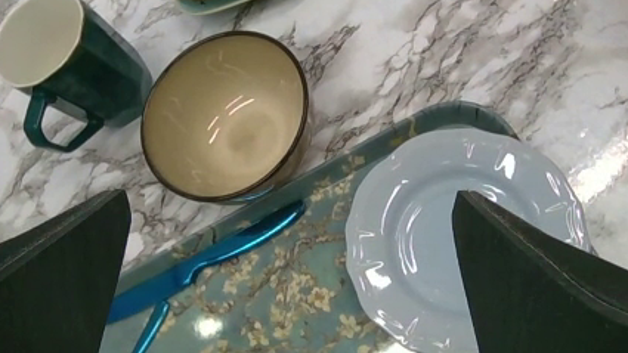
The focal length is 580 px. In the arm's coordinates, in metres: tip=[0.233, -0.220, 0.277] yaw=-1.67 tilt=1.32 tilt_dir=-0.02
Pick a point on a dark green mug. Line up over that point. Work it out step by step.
Dark green mug: at (55, 52)
Spot straight below the gripper: (421, 317)
Error right in the image ≈ -0.240 m
Error up in the image ≈ 0.184 m
Image right, in the arm's axes = (cos(yaw), sin(yaw)) = (cos(-1.67), sin(-1.67)) = (-0.099, -0.995)
Image up, in the arm's axes = (-sin(yaw), cos(yaw)) = (0.995, -0.099)
Move = error right × image right + error up × image up = -0.240 × (-0.099, -0.995) + 0.184 × (0.995, -0.099) = (0.207, 0.221) m
Target = tip + move = (0.233, -0.220) + (0.207, 0.221) = (0.440, 0.001) m
Distance to move = √(0.207² + 0.221²) = 0.303 m
Already lined up (within 0.02 m)? 0.303 ≥ 0.02, so no
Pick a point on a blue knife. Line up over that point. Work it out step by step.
Blue knife: at (154, 291)
Spot straight below the gripper: (421, 317)
Error right in the image ≈ -0.202 m
Error up in the image ≈ 0.028 m
Image right, in the arm's axes = (cos(yaw), sin(yaw)) = (cos(-1.67), sin(-1.67)) = (-0.099, -0.995)
Image up, in the arm's axes = (-sin(yaw), cos(yaw)) = (0.995, -0.099)
Move = error right × image right + error up × image up = -0.202 × (-0.099, -0.995) + 0.028 × (0.995, -0.099) = (0.048, 0.198) m
Target = tip + move = (0.233, -0.220) + (0.048, 0.198) = (0.281, -0.022) m
Distance to move = √(0.048² + 0.198²) = 0.204 m
Already lined up (within 0.02 m)? 0.204 ≥ 0.02, so no
